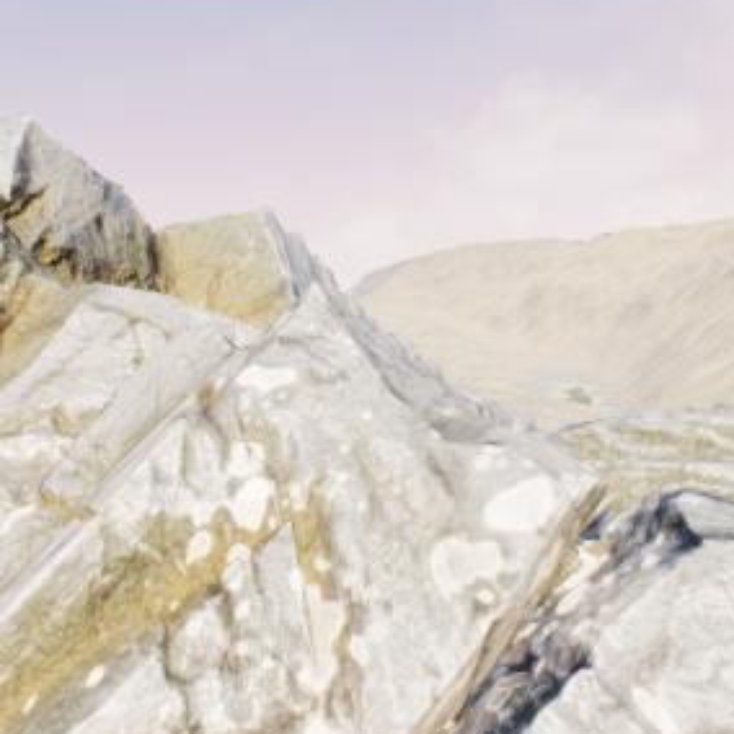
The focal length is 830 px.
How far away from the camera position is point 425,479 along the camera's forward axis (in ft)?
27.7

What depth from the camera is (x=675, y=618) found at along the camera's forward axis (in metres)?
7.23

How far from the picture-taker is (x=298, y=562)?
798cm

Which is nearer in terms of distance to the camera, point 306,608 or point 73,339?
point 306,608

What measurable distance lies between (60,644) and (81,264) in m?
11.0

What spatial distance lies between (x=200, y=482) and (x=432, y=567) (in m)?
2.52

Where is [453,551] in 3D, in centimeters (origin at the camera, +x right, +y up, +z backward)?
(75, -166, -787)

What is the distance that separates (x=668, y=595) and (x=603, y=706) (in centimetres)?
110

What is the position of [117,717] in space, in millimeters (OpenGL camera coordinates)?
(-2110, -2894, -7002)

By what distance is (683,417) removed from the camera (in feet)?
56.1

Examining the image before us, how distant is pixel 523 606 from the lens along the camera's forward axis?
8.19 m

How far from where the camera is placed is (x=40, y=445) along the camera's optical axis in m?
13.0

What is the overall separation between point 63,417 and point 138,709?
283 inches

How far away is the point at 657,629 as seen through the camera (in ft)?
23.6

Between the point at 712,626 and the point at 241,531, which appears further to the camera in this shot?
the point at 241,531

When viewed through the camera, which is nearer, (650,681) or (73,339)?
(650,681)

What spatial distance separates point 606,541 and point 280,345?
4331mm

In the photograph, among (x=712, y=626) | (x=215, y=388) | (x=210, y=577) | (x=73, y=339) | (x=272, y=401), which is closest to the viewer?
(x=712, y=626)

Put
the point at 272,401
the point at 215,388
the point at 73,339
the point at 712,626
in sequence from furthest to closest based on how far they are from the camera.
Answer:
1. the point at 73,339
2. the point at 215,388
3. the point at 272,401
4. the point at 712,626

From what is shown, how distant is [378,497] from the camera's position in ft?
27.7

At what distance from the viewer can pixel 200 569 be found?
28.0 feet

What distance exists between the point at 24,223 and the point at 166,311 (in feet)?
14.2

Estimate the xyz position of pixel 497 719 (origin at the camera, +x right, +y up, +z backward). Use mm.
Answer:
(1056, -2951, -7436)
